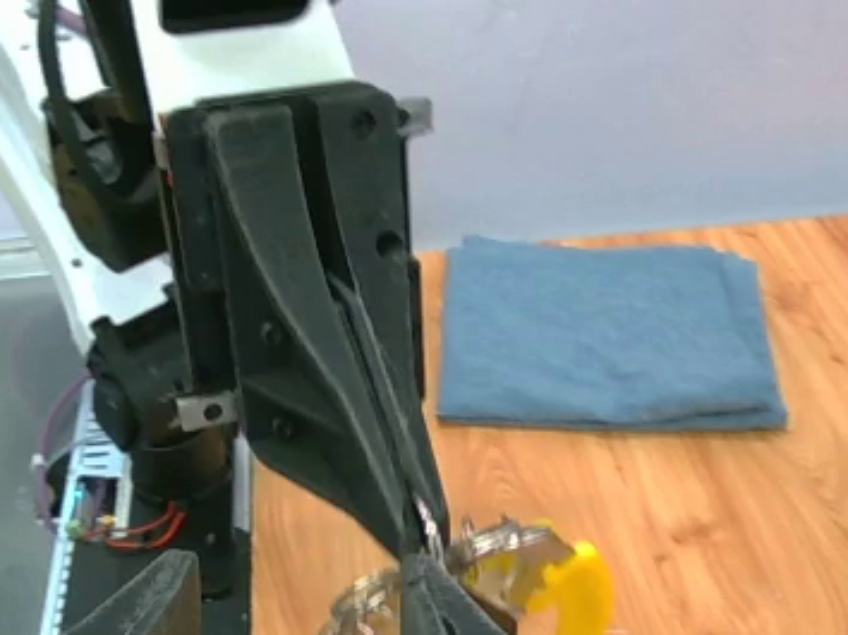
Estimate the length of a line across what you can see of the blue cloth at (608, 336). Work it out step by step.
Physical size ≈ 23.3 cm
Endpoints: (444, 329), (768, 343)
Apparent size = √((768 - 444)² + (343 - 329)²) = 324 px
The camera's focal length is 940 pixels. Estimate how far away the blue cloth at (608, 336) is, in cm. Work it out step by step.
Depth = focal length · physical size / apparent size = 940 · 23.3 / 324 = 67.6 cm
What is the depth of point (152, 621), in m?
0.11
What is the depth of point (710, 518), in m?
0.60
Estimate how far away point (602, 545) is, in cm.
59.2
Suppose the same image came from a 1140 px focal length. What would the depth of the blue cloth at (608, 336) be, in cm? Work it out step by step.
Depth = focal length · physical size / apparent size = 1140 · 23.3 / 324 = 82.0 cm
